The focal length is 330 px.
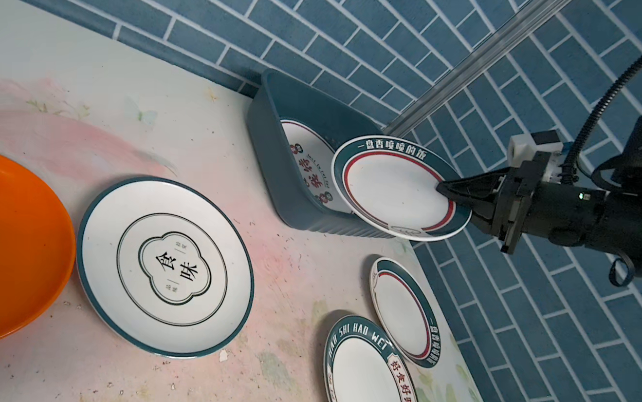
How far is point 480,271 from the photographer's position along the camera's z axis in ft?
2.475

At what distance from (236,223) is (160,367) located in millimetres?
193

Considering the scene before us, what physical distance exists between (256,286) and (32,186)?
0.241 meters

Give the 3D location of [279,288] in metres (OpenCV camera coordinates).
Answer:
(-0.054, 0.104, 0.403)

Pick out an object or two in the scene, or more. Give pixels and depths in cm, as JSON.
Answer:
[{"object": "dark teal plastic bin", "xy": [262, 150], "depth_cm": 49.2}, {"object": "white teal-rimmed round plate", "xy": [396, 191], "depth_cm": 46.6}]

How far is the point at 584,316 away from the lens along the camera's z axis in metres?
0.646

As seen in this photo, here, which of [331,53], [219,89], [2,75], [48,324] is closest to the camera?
[48,324]

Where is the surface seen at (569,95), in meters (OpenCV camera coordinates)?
(0.420, -0.161, 0.721)

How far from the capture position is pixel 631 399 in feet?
1.950

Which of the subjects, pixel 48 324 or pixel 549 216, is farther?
pixel 549 216

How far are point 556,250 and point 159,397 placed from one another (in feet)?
2.334

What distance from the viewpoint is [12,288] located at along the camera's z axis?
0.630ft

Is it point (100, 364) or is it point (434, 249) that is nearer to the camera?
point (100, 364)

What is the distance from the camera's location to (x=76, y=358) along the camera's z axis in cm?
20.3

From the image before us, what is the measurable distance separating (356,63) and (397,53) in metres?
0.083

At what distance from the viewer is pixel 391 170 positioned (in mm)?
487

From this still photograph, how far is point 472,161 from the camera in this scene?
0.798m

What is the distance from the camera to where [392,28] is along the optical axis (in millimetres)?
657
